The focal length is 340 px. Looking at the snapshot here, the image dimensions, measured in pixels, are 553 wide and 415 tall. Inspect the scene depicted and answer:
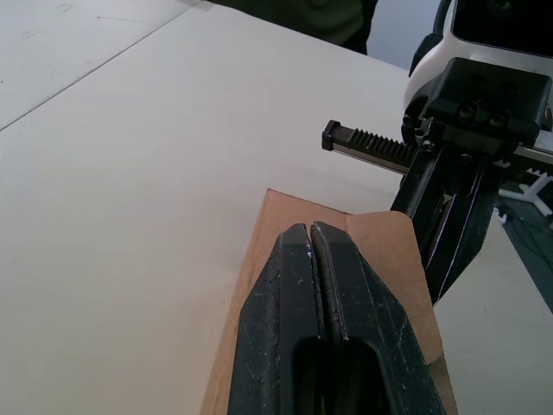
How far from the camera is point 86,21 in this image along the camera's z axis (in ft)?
1.300

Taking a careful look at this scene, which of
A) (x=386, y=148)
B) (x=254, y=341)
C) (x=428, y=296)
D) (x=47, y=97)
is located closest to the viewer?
(x=254, y=341)

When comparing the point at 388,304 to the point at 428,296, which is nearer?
the point at 388,304

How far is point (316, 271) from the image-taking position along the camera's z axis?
70 mm

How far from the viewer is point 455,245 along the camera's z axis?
11.3 cm

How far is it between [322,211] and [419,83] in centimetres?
9.0

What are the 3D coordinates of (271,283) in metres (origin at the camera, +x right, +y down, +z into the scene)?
(-0.001, 0.016, 0.069)

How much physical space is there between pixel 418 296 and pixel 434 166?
54mm

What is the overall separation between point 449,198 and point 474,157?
0.062 ft

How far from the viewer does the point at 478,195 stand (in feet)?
0.396

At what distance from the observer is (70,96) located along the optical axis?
0.900 feet

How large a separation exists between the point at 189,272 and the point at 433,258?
0.122 m

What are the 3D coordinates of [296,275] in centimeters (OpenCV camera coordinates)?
(0.4, 1.4, 6.7)

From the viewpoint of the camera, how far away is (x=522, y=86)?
0.124m

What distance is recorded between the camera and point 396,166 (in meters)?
0.157

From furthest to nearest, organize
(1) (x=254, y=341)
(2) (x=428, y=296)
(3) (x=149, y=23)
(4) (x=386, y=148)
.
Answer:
(3) (x=149, y=23) > (4) (x=386, y=148) > (2) (x=428, y=296) > (1) (x=254, y=341)

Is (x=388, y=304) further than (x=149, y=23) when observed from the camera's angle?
No

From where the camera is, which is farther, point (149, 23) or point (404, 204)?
point (149, 23)

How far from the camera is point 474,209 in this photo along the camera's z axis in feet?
0.390

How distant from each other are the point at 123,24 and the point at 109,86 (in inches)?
6.66

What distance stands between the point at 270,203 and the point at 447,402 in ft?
0.280

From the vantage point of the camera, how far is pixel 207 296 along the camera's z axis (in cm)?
17.4

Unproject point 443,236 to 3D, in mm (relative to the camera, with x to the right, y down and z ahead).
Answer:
(56, 11, 115)
